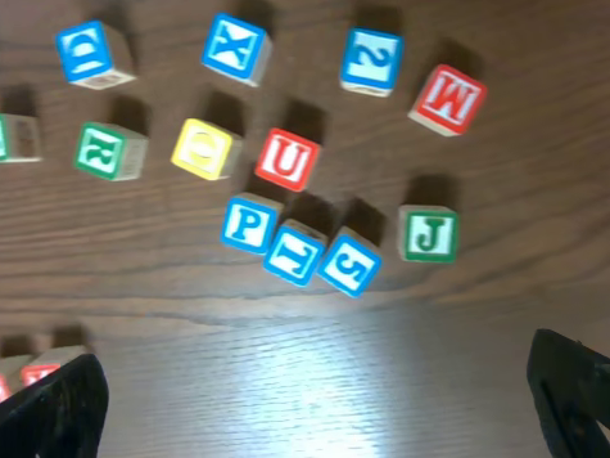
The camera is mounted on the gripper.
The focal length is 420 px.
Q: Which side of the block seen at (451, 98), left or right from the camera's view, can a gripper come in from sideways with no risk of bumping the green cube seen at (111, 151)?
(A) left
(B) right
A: B
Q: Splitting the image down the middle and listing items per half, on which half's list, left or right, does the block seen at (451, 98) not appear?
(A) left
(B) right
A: A
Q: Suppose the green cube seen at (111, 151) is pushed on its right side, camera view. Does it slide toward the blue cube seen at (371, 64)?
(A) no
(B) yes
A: A
